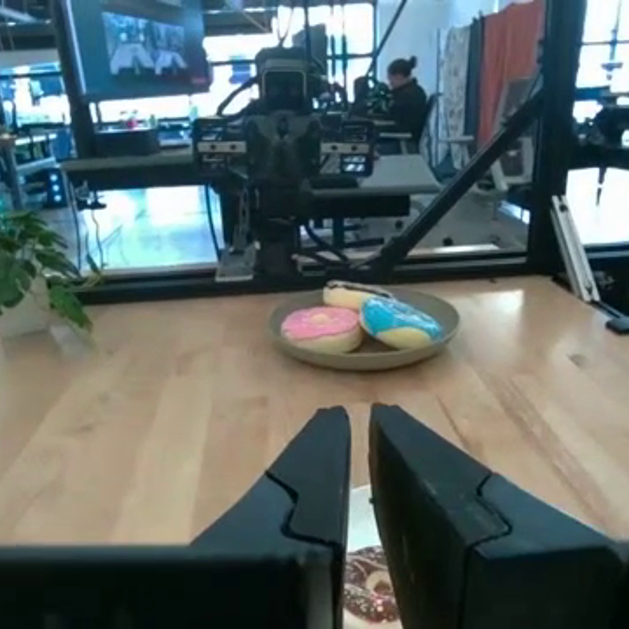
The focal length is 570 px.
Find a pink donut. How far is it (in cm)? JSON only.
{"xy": [320, 329], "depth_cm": 55.9}
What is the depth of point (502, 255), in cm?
81.8
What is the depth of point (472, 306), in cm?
68.3
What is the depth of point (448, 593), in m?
0.066
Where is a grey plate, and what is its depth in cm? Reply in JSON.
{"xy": [374, 357], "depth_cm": 51.4}
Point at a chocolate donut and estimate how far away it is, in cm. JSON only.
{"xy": [367, 587], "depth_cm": 28.5}
